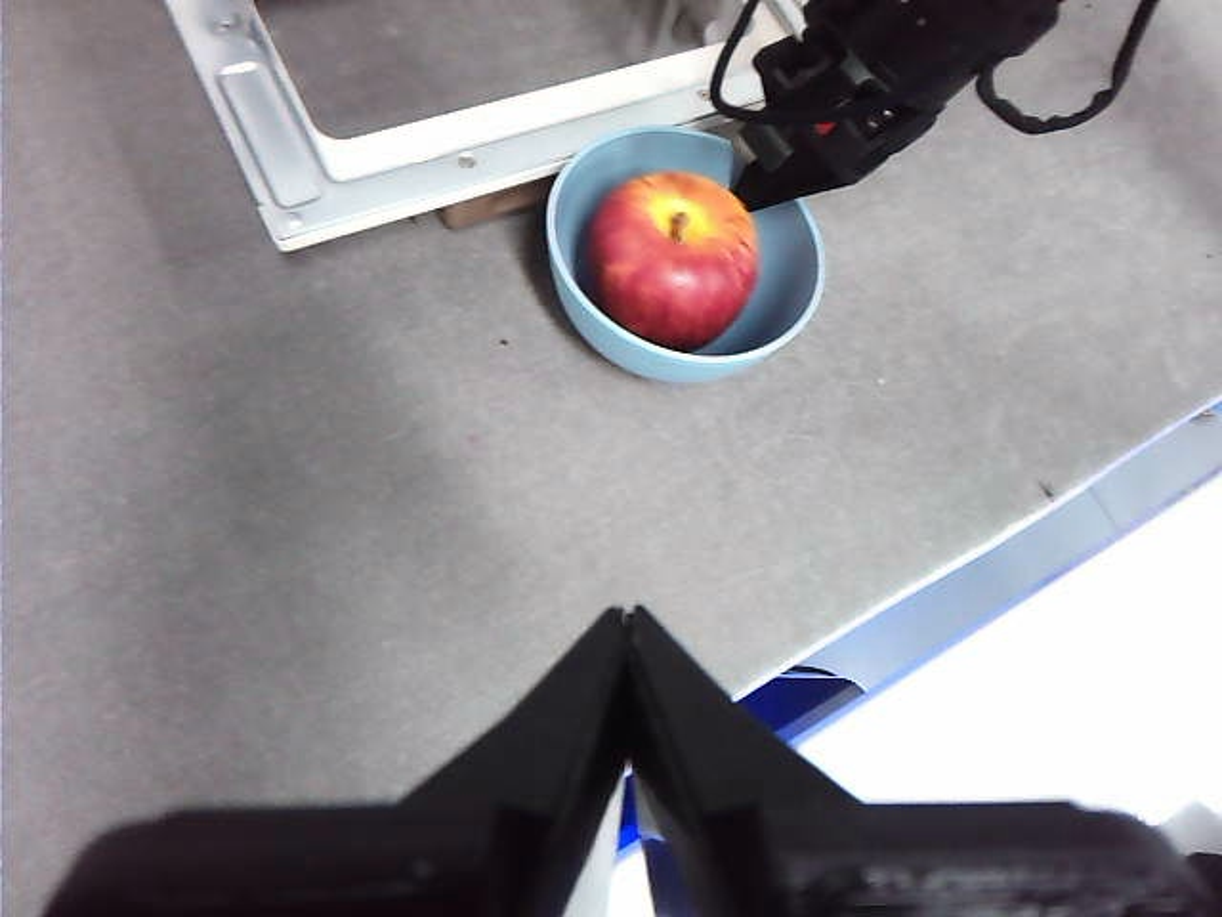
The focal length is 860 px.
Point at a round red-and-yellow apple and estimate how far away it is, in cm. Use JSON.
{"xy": [673, 256], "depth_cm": 33.7}
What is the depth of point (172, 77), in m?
0.393
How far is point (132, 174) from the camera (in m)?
0.374
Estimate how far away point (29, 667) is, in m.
0.306
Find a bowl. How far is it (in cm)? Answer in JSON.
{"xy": [783, 304], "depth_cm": 37.5}
